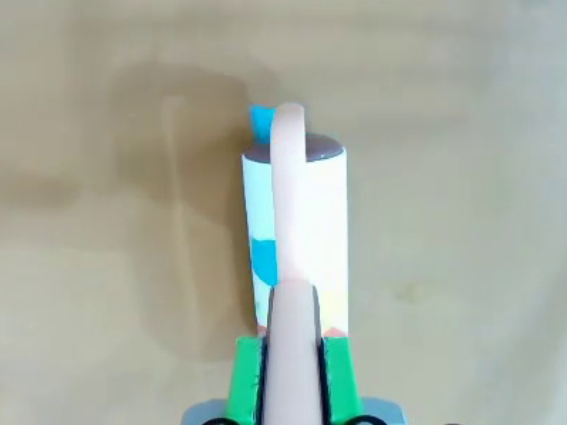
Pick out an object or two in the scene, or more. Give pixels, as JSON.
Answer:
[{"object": "blue scrap", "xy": [260, 121]}]

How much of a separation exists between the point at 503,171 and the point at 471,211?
0.132 feet

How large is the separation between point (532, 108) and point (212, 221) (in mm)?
242

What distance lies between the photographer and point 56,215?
18.2 centimetres

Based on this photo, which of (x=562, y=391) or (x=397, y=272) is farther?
(x=562, y=391)

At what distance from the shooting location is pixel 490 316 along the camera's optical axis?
0.362 metres

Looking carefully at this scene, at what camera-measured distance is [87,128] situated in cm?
18.0

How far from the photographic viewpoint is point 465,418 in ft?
1.271

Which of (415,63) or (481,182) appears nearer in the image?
(415,63)

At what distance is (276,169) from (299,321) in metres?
0.048

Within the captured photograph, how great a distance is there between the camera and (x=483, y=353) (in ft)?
1.217

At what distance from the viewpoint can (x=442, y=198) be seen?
0.963 feet

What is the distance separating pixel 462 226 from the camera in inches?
12.24

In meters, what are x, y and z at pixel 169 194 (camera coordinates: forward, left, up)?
(0.205, 0.046, 0.008)

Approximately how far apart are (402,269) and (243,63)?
15.2 centimetres

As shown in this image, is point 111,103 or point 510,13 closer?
point 111,103

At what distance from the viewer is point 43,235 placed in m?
0.181

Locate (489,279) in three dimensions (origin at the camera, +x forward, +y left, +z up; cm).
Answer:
(34.7, -14.7, -4.7)
